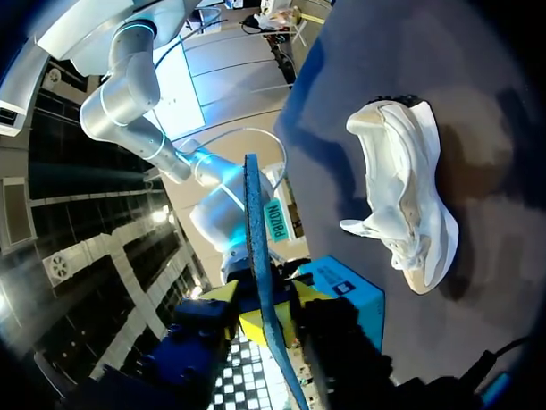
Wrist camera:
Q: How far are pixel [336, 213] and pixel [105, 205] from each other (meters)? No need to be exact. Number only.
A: 5.36
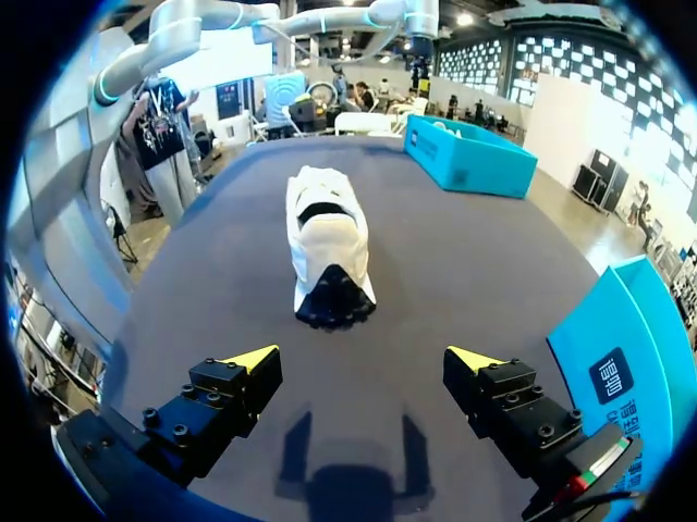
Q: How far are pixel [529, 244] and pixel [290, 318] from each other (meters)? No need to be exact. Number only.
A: 0.46
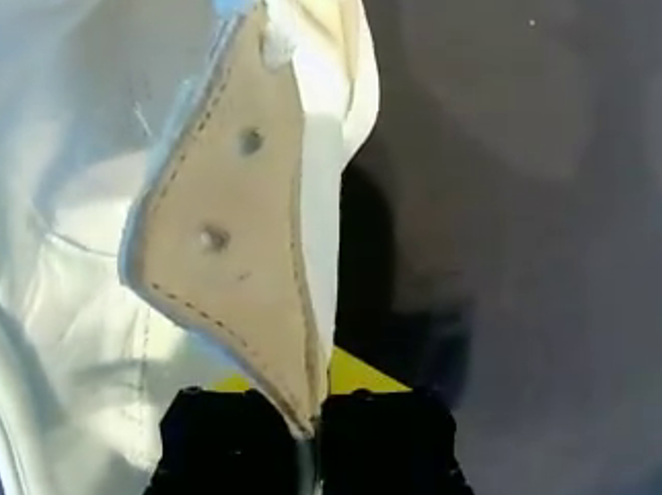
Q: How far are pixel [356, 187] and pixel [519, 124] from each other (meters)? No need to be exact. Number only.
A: 0.08
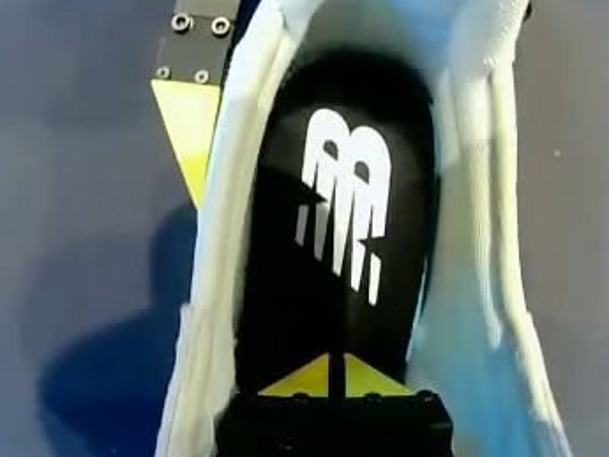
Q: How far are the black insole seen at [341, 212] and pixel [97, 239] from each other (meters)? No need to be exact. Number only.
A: 0.11
